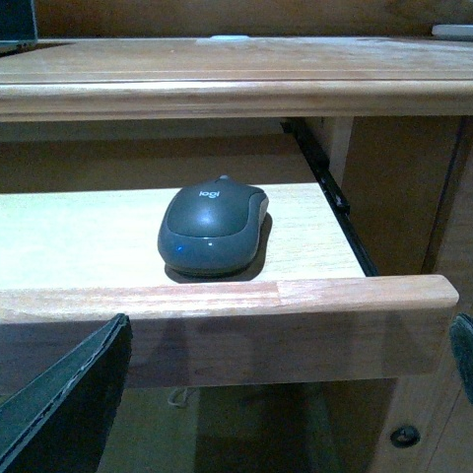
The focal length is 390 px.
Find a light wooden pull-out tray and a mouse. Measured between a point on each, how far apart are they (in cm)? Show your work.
Light wooden pull-out tray: pixel (41, 263), depth ≈ 23.4 cm
Mouse: pixel (212, 222), depth ≈ 22.0 cm
Difference across the image ≈ 10.7 cm
Depth difference = 23.4 - 22.0 = 1.4 cm
Straight-line distance = sqrt(difference across the image^2 + depth difference^2) = sqrt(10.7^2 + 1.4^2) = 10.8 cm
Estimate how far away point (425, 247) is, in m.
0.42
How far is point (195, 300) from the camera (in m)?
0.16
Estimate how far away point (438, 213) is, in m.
0.39
